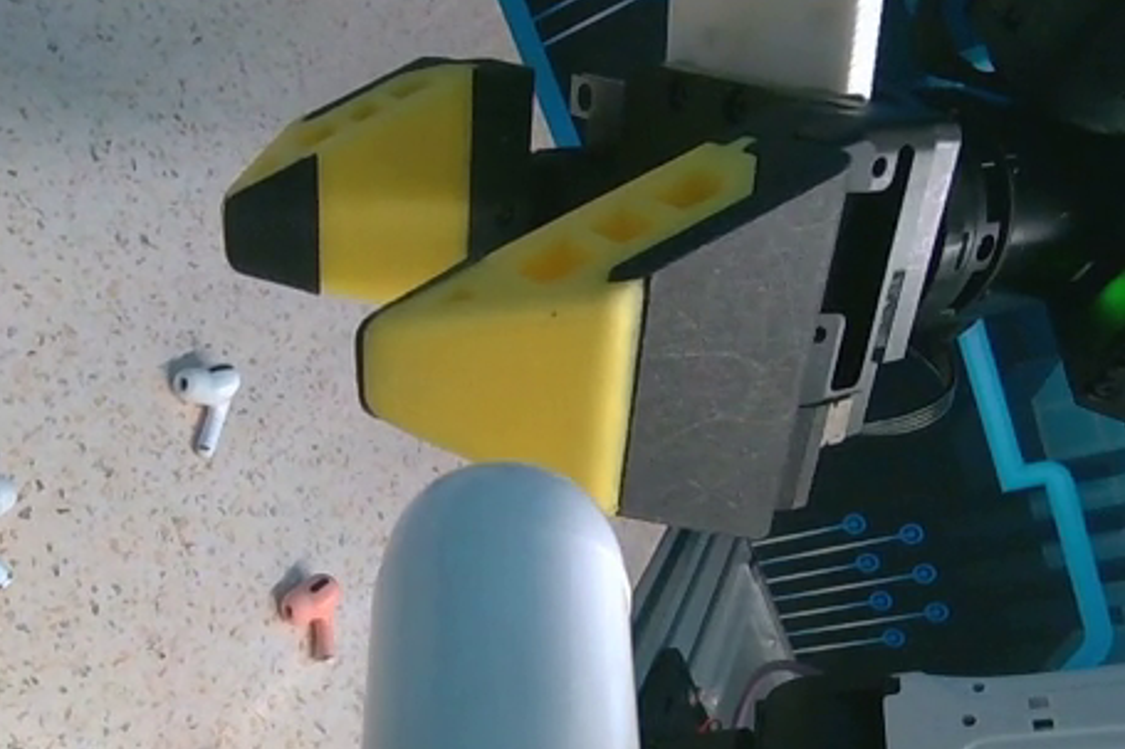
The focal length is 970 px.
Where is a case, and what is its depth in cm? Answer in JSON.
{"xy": [500, 725], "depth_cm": 6.4}
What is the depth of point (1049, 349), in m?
0.65
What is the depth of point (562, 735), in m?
0.06
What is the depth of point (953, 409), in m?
0.69
